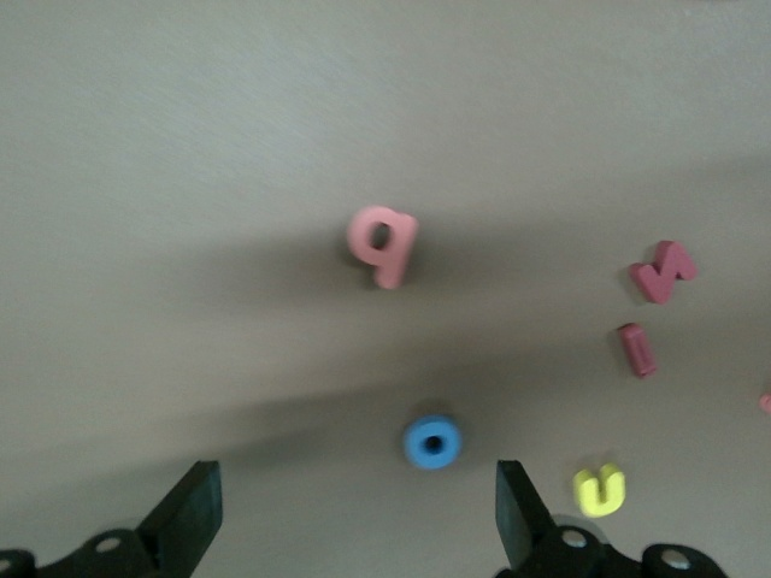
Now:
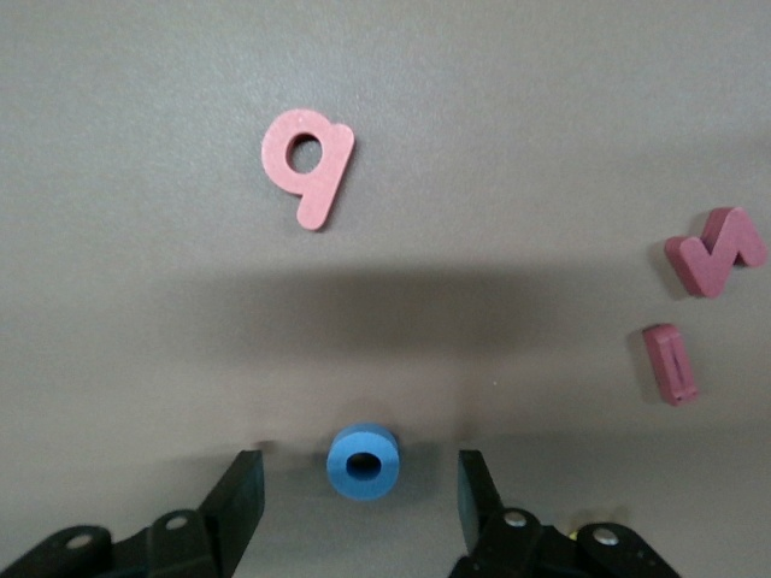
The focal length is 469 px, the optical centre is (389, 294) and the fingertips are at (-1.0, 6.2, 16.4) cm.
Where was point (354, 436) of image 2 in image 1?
[425, 426]
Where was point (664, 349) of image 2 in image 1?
[632, 342]
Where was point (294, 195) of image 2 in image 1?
[373, 266]
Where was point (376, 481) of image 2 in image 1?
[443, 454]
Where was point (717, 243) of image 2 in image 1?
[663, 267]
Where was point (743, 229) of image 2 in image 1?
[680, 256]
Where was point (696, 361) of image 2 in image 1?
[654, 347]
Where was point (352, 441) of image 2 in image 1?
[423, 430]
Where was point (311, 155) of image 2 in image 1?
[383, 235]
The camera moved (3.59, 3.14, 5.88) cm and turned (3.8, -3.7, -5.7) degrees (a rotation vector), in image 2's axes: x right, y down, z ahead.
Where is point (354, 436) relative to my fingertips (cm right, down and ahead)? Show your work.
Match in image 1: (425, 426)
Lens distortion: small
With the camera's turn undone = (425, 426) rotated by (-3.8, 3.7, 5.7) degrees = (441, 466)
Parallax in x = 441 - 354 = 87 px
Pixels from centre = 441 - 389 = 52 px
Depth = (focal length · move right - pixels from centre · move ahead) / parallax = (469 · 3.59 - 52 · 5.88) / 87 = (1683.71 - 305.76) / 87 = 1377.95 / 87 = 15.8 cm
Right of the camera = (x - centre x) · depth / focal length = (354 - 389) · 15.8 / 469 = -1.2 cm
Down from the camera = (y - centre y) · depth / focal length = (436 - 294) · 15.8 / 469 = 4.8 cm
Offset = (right, down, depth) - fingertips = (-1.2, 4.8, 15.8) - (-1.0, 6.2, 16.4) = (-0.2, -1.4, -0.6) cm
If I closed now, would that point be between the fingertips? maybe
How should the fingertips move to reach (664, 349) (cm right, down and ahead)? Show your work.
Match in image 1: (632, 342)
Lens distortion: small
With the camera's turn undone = (632, 342) rotated by (-3.8, 3.7, 5.7) degrees = (667, 403)
Parallax in y = 403 - 349 = 54 px
Pixels from centre = 403 - 294 = 109 px
Depth = (focal length · move down - pixels from centre · move ahead) / parallax = (469 · 3.14 - 109 · 5.88) / 54 = (1472.66 - 640.92) / 54 = 831.74 / 54 = 15.4 cm
Right of the camera = (x - centre x) · depth / focal length = (664 - 389) · 15.4 / 469 = 9.0 cm
Down from the camera = (y - centre y) · depth / focal length = (349 - 294) · 15.4 / 469 = 1.8 cm
Offset = (right, down, depth) - fingertips = (9.0, 1.8, 15.4) - (-1.0, 6.2, 16.4) = (10.0, -4.4, -1.0) cm
If I closed now, would that point be between the fingertips? no
